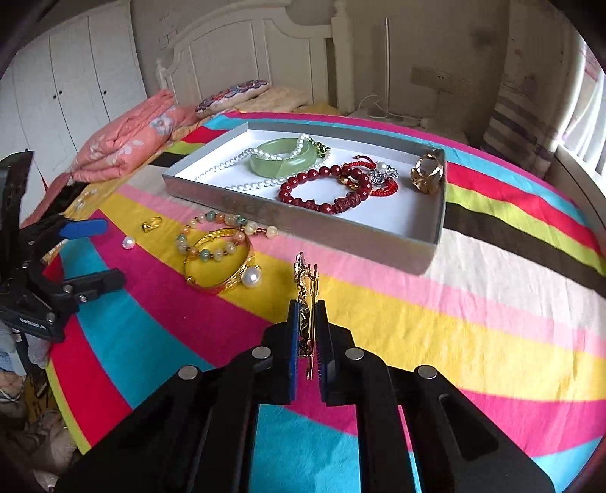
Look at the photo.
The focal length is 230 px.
Tell me the distance from the viewpoint to the spot at pixel (319,393). No need to be exact. Use a full sentence.

The z-distance from the camera to the spot at pixel (319,393) is 108mm.

Tell me the distance from the viewpoint to the striped bedspread @ (474,326). No need to be exact. Use a full sentence.

The z-distance from the camera to the striped bedspread @ (474,326) is 119mm.

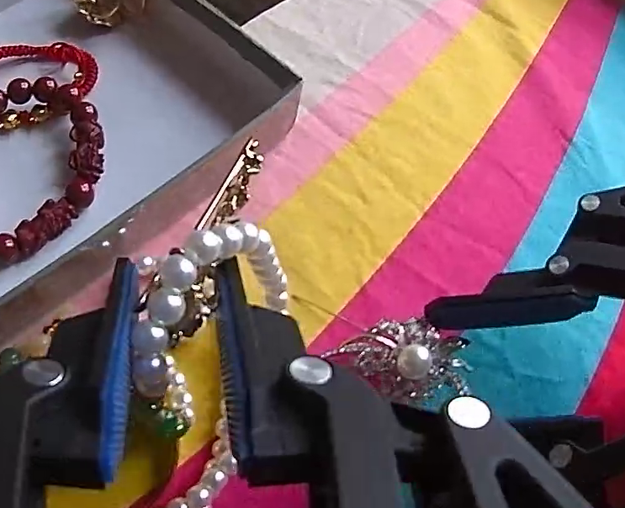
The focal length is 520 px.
Tell me the distance from the viewpoint to the spot at pixel (408,169). No need to be exact. Use a full sentence.

The z-distance from the camera to the spot at pixel (408,169) is 227mm.

Tell me the distance from the viewpoint to the spot at pixel (99,27). No need to be exact. Use a full sentence.

The z-distance from the camera to the spot at pixel (99,27) is 226mm.

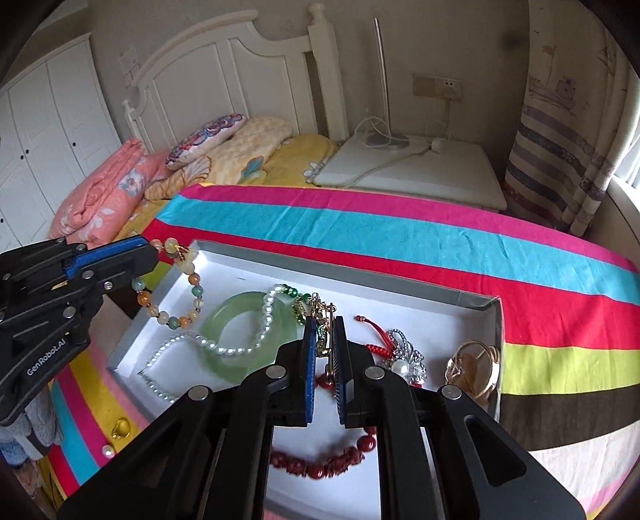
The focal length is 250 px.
Tell me the distance from the viewpoint to the tray @ (496,321). No need to be exact. Tell me briefly.

The z-distance from the camera to the tray @ (496,321) is 136mm.

Tell me the distance from the viewpoint to the silver charm @ (401,353). No need to be exact. Use a full sentence.

The z-distance from the camera to the silver charm @ (401,353) is 152mm.

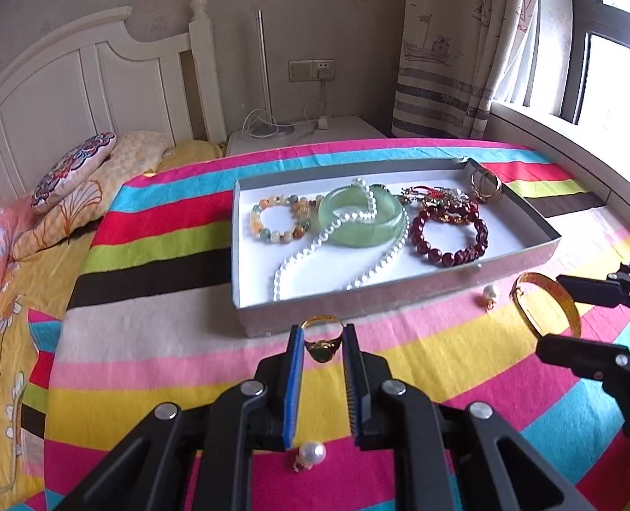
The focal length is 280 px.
Tell me the distance from the viewpoint to the grey jewelry tray @ (371,300). No need to be exact. Use a full sentence.

The z-distance from the camera to the grey jewelry tray @ (371,300) is 176mm.

Tell me the distance from the viewpoint to the spot at pixel (423,387). No need to be exact. Use a full sentence.

The z-distance from the camera to the spot at pixel (423,387) is 147mm.

